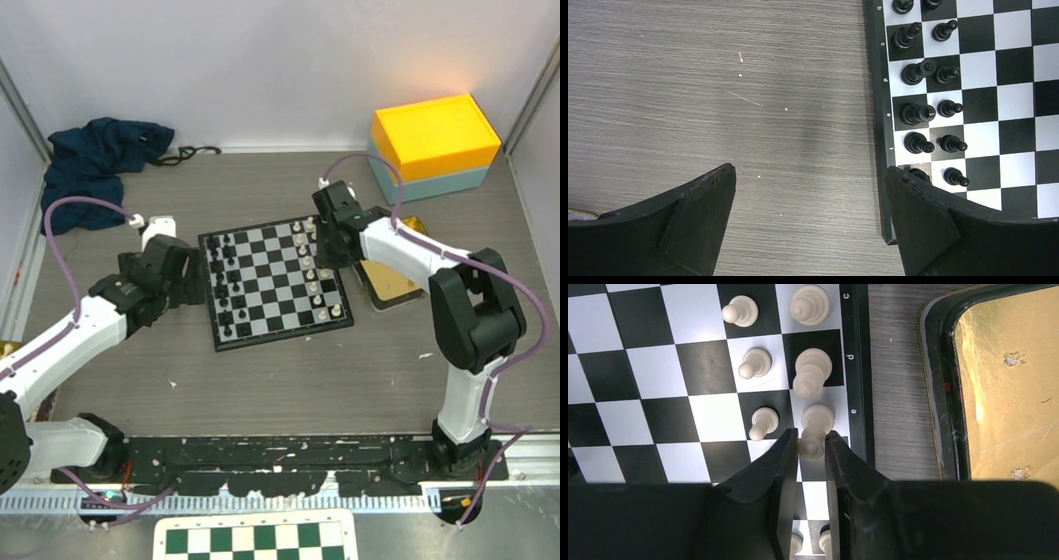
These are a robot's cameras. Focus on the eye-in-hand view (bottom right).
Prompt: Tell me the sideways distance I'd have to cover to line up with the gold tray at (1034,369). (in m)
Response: right: 0.126 metres

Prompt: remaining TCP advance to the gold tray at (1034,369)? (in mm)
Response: 36 millimetres

